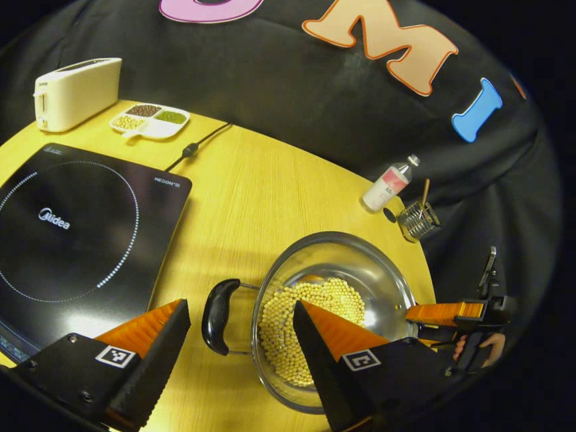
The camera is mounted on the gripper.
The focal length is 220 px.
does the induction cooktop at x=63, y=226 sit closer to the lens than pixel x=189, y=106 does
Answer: Yes
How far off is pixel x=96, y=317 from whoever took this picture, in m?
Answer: Measured from the camera, pixel x=96, y=317 is 0.099 m away.
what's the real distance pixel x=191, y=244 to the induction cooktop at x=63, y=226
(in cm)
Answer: The 3D distance between pixel x=191, y=244 and the induction cooktop at x=63, y=226 comes to 15.6 cm.
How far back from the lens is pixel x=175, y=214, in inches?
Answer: In this image, the depth of pixel x=175, y=214 is roughly 8.0 in.
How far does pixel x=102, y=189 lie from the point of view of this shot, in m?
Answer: The range from the camera to pixel x=102, y=189 is 0.166 m.
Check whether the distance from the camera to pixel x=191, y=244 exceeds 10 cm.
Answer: Yes
